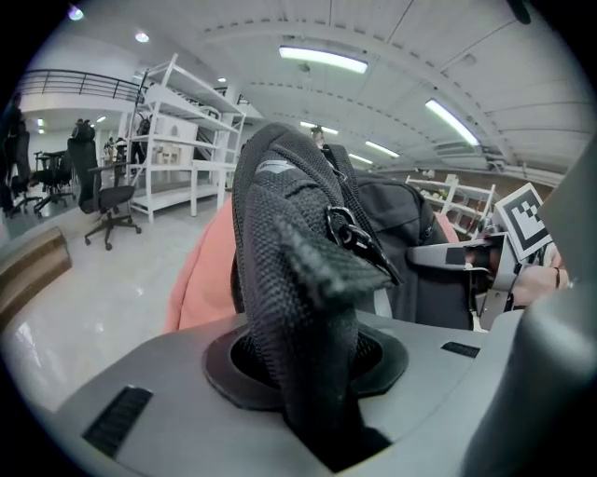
Find the depth of point (370, 113).
Answer:
2.59 meters
Find the depth of point (399, 129).
Answer:
2.70 meters
Find the depth of point (200, 207).
Answer:
2.04 meters
